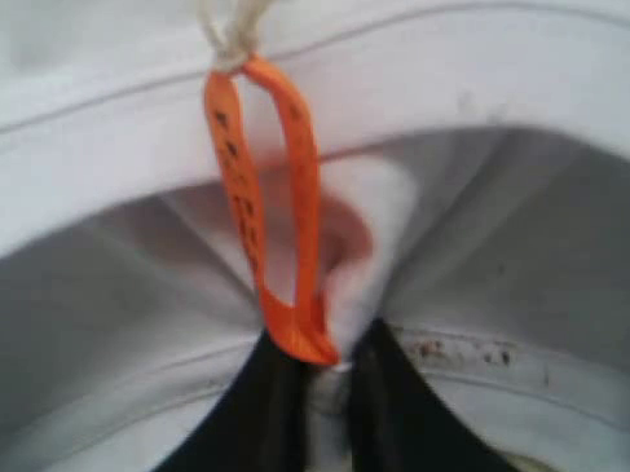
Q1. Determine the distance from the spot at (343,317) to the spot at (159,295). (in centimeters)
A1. 3.7 centimeters

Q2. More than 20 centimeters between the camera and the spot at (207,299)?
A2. No

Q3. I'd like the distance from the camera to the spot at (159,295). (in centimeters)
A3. 11.9 centimeters

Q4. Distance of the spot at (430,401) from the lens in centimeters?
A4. 8.8 centimeters

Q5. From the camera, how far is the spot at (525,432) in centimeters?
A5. 13.0 centimeters

